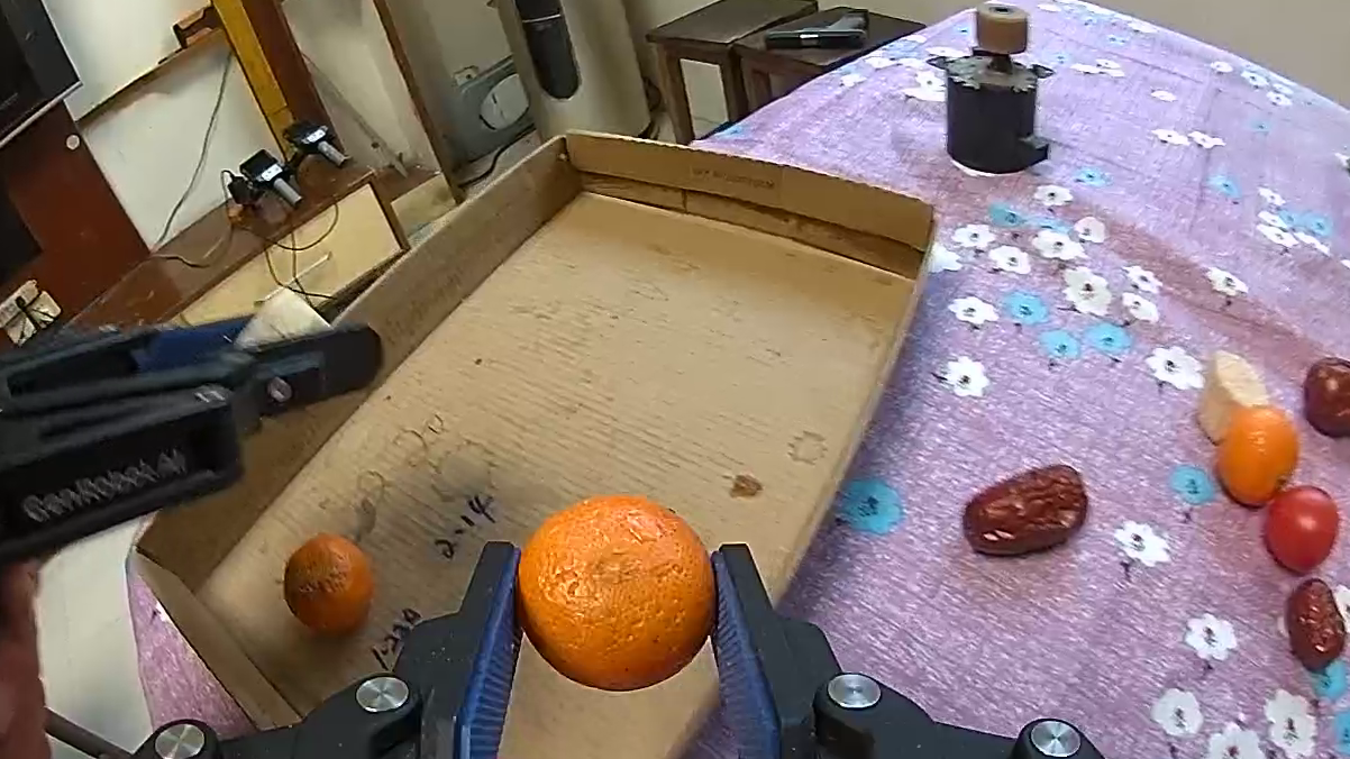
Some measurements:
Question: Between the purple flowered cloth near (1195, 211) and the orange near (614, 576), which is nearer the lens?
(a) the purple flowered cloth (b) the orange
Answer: b

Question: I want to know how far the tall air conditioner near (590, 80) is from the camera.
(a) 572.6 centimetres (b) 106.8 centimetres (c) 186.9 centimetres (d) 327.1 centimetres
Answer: c

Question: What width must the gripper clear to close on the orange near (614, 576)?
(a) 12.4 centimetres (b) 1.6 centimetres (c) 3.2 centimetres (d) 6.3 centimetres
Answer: c

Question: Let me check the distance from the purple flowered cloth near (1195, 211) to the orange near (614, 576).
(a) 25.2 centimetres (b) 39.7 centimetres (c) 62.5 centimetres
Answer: b

